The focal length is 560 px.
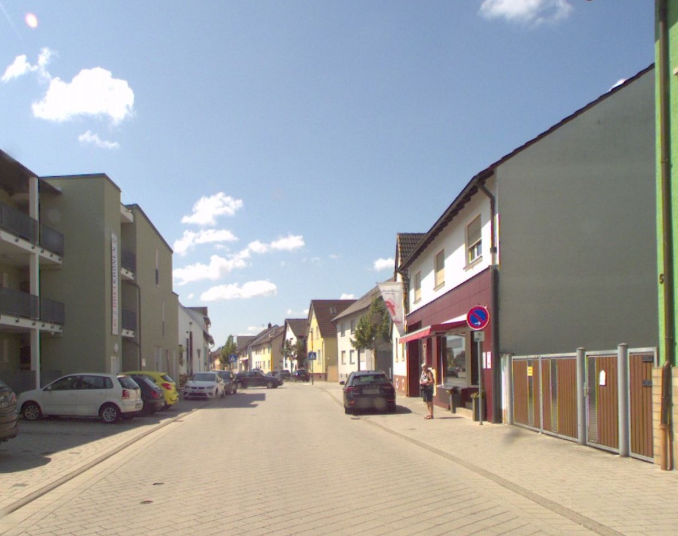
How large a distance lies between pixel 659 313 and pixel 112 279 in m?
22.2

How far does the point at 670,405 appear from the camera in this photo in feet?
26.8

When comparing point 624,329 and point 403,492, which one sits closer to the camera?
point 403,492

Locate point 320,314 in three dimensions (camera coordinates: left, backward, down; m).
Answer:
(2.67, -68.35, 5.72)

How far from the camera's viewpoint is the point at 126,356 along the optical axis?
28169mm

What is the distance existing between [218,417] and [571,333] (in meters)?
10.4

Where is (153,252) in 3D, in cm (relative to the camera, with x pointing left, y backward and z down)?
(1102, -3237, -93)

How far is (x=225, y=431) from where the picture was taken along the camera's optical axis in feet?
43.0

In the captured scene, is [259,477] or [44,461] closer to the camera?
[259,477]

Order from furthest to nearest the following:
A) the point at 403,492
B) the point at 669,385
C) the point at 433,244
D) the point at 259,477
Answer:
the point at 433,244
the point at 669,385
the point at 259,477
the point at 403,492

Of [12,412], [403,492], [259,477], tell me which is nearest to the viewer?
[403,492]

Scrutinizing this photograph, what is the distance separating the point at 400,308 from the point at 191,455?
20519mm

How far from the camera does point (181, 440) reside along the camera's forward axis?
11.4 m

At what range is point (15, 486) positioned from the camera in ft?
21.5

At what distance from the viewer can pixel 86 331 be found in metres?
23.7

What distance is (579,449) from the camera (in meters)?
9.93

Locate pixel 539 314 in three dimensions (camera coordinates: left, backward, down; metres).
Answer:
(-4.98, -15.32, 1.26)

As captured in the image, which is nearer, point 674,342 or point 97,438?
point 674,342

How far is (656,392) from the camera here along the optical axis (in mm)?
8537

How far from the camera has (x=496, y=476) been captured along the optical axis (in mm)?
7839

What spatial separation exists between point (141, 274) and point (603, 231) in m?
22.3

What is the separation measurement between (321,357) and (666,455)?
59372 mm

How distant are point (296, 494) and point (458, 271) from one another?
14309mm
